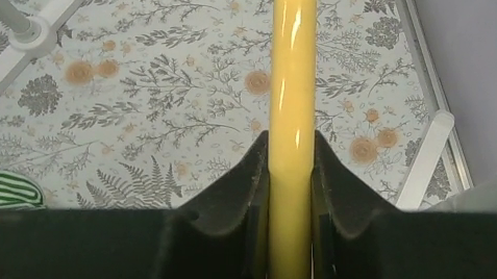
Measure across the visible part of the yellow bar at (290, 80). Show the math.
True size ≈ 1.1 cm
Opposite edges: (272, 80), (314, 81)
Size in pixels = √((314 - 272)² + (81 - 80)²) = 42 px
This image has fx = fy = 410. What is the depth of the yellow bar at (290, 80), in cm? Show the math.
Distance = focal length · true size / size in pixels = 410 · 1.1 / 42 = 10.7 cm
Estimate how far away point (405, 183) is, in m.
0.552
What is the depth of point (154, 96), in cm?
59.2
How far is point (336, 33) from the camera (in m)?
0.652
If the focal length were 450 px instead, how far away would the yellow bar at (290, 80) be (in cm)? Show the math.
Distance = focal length · true size / size in pixels = 450 · 1.1 / 42 = 11.8 cm
